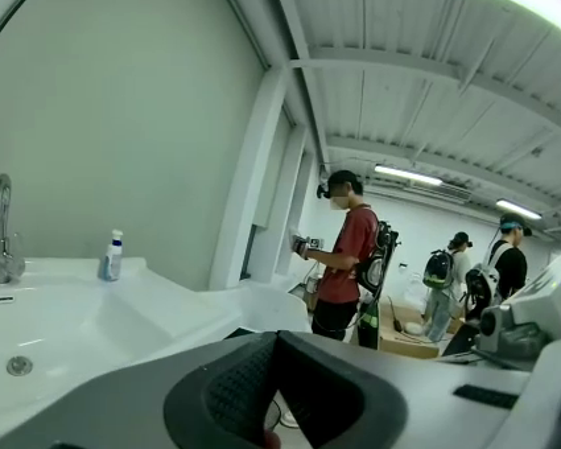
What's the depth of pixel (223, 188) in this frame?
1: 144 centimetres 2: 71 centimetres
1
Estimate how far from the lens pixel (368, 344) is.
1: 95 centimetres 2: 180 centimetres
1
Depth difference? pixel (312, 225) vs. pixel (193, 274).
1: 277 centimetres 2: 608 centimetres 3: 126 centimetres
1
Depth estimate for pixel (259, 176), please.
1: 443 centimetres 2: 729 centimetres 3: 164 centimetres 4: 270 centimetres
3
